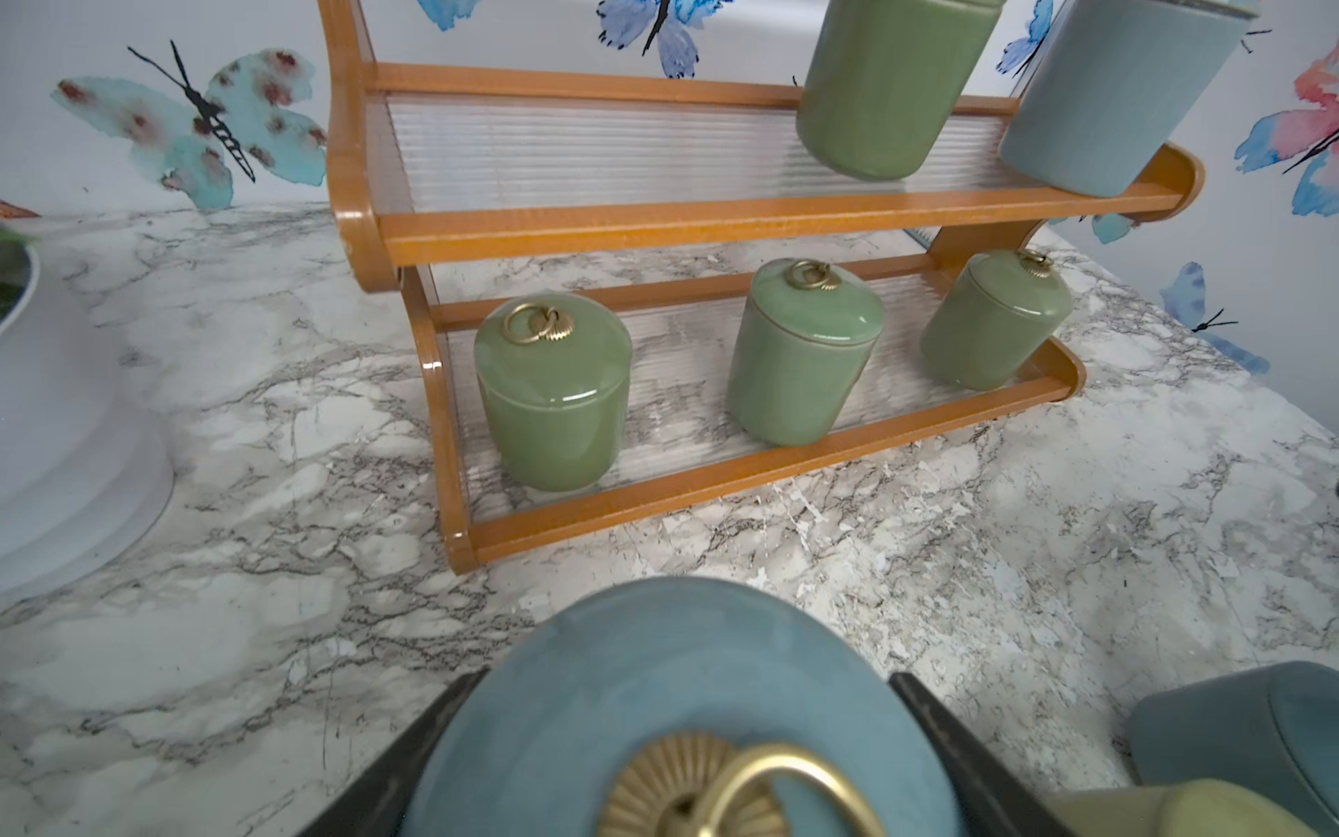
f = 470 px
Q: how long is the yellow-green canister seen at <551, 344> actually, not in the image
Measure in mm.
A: Around 96 millimeters long.
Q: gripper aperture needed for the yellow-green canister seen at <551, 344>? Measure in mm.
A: 67 millimeters
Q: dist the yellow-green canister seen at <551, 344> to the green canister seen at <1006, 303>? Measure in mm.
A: It's about 305 millimeters.
